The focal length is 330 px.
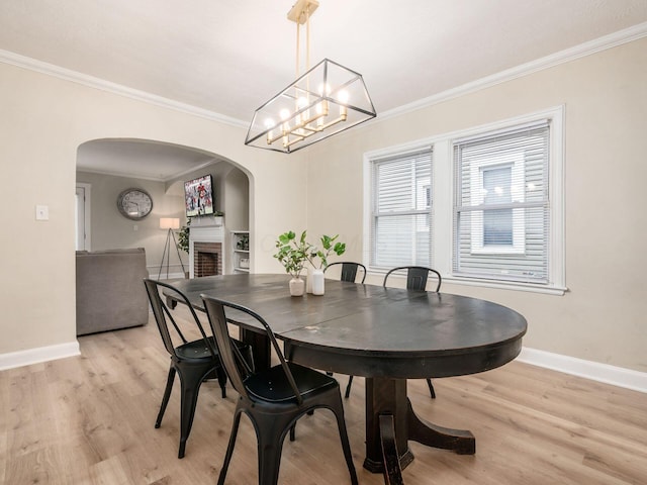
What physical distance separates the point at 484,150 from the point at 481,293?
4.51 feet

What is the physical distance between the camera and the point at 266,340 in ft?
7.25

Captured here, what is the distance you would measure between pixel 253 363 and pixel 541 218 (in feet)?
8.57

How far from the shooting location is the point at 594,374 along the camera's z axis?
2.53 metres

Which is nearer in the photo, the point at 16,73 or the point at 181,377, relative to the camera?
the point at 181,377

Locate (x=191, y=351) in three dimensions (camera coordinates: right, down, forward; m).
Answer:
(-0.73, 0.60, 1.84)

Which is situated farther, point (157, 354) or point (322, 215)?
point (322, 215)

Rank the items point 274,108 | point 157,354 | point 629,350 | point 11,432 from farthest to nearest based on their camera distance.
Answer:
point 274,108 → point 157,354 → point 629,350 → point 11,432

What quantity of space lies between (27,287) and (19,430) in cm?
147

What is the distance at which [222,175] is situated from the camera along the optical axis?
6.12m

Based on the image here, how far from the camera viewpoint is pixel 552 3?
6.92 feet

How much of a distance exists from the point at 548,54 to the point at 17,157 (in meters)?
4.45

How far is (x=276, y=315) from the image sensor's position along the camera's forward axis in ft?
5.01

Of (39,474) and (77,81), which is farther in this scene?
(77,81)

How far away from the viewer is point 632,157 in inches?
93.8

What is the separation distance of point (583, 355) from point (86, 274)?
467 cm

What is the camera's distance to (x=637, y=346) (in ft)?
7.78

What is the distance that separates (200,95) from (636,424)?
431 cm

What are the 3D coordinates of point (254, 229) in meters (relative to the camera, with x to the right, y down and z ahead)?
(-0.93, -0.17, 4.46)

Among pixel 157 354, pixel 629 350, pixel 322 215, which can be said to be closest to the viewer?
pixel 629 350

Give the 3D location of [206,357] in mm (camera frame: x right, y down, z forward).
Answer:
(-601, 591, 1712)

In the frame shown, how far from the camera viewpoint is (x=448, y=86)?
324cm

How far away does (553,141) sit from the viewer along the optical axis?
2730 mm
